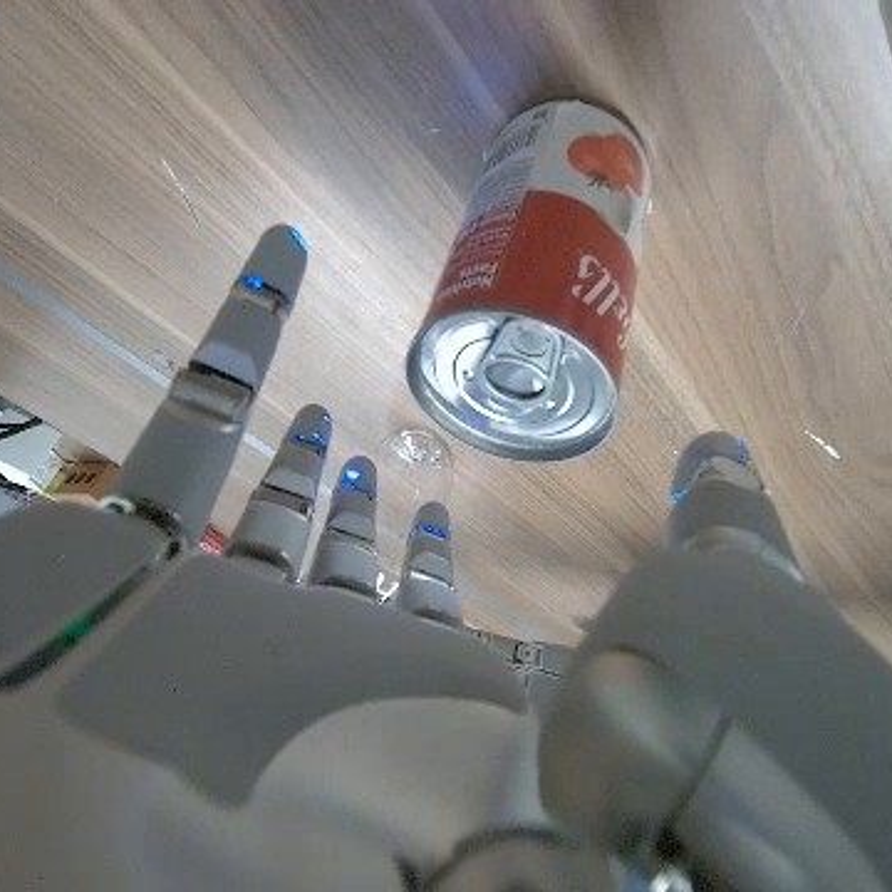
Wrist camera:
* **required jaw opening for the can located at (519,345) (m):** 0.06
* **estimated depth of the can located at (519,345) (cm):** 16
